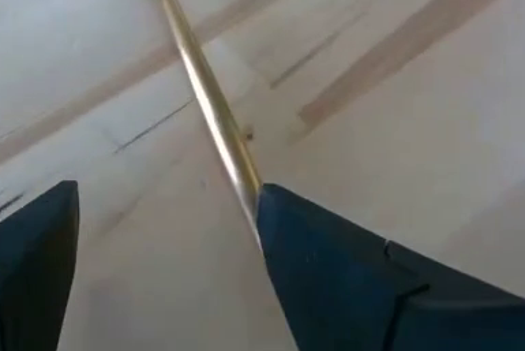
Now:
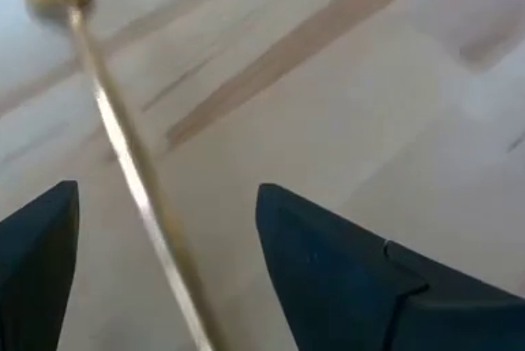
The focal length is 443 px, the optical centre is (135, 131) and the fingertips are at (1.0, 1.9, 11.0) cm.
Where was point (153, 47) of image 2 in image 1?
[273, 18]
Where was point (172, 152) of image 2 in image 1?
[308, 135]
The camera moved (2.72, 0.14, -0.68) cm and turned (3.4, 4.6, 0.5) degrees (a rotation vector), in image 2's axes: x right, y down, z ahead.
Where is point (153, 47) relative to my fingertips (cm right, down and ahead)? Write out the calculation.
Match in image 1: (273, 18)
Lens distortion: small
With the camera's turn undone = (273, 18) rotated by (-3.4, -4.6, -0.5) degrees = (232, 47)
Disparity in x = 232 - 153 = 79 px
Pixels from centre = 232 - 135 = 97 px
Depth = (focal length × move right - pixels from centre × move ahead) / disparity = (443 × 2.72 - 97 × (-0.68)) / 79 = (1204.96 - (-65.96)) / 79 = 1270.92 / 79 = 16.1 cm
Right of the camera = (x - centre x) × depth / focal length = (153 - 135) × 16.1 / 443 = 0.7 cm
Down from the camera = (y - centre y) × depth / focal length = (47 - 131) × 16.1 / 443 = -3.1 cm
From the fingertips = (right, down, depth) - fingertips = (0.7, -3.1, 16.1) - (1.0, 1.9, 11.0) = (-0.3, -5.0, 5.1) cm
Would closing now pinch that exact spot? no
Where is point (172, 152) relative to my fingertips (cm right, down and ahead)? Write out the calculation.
Match in image 1: (308, 135)
Lens distortion: small
With the camera's turn undone = (308, 135) rotated by (-3.4, -4.6, -0.5) degrees = (269, 160)
Disparity in x = 269 - 172 = 97 px
Pixels from centre = 269 - 135 = 134 px
Depth = (focal length × move right - pixels from centre × move ahead) / disparity = (443 × 2.72 - 134 × (-0.68)) / 97 = (1204.96 - (-91.12)) / 97 = 1296.08 / 97 = 13.4 cm
Right of the camera = (x - centre x) × depth / focal length = (172 - 135) × 13.4 / 443 = 1.1 cm
Down from the camera = (y - centre y) × depth / focal length = (152 - 131) × 13.4 / 443 = 0.6 cm
From the fingertips = (right, down, depth) - fingertips = (1.1, 0.6, 13.4) - (1.0, 1.9, 11.0) = (0.1, -1.3, 2.4) cm
Would closing now pinch that exact spot? no
